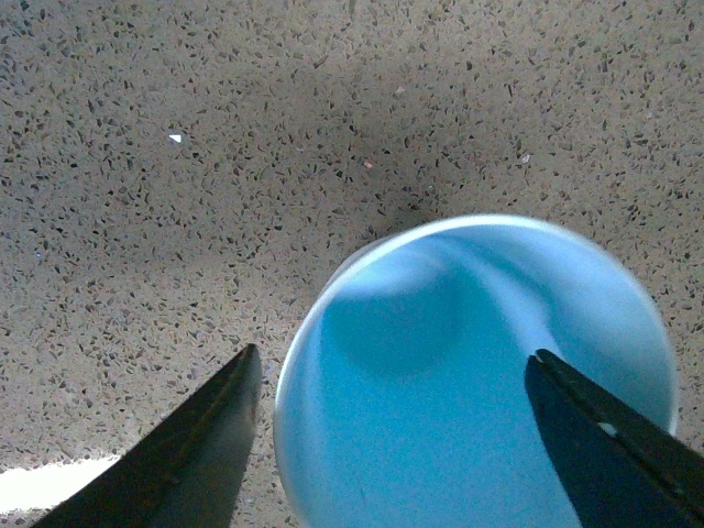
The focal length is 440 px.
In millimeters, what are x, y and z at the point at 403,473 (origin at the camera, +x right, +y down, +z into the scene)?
(14, 56, 121)

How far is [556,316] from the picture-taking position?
115mm

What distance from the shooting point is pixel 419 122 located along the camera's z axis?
155mm

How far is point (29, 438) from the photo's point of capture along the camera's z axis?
159mm

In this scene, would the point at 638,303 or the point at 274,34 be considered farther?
the point at 274,34

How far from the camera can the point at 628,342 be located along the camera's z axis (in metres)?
0.10

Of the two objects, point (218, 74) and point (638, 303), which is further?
point (218, 74)

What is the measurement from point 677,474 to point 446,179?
115mm

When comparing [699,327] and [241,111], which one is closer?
[241,111]

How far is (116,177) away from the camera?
15.1cm

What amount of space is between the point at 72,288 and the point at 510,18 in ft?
0.60

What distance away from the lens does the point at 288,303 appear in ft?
0.52

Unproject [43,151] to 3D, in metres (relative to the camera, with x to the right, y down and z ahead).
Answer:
(-0.105, -0.041, 0.148)

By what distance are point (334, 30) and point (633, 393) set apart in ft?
0.46

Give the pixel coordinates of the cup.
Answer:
[473, 375]

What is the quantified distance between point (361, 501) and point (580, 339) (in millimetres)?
68

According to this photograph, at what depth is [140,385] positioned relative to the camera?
6.28 inches

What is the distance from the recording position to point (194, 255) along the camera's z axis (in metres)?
0.15
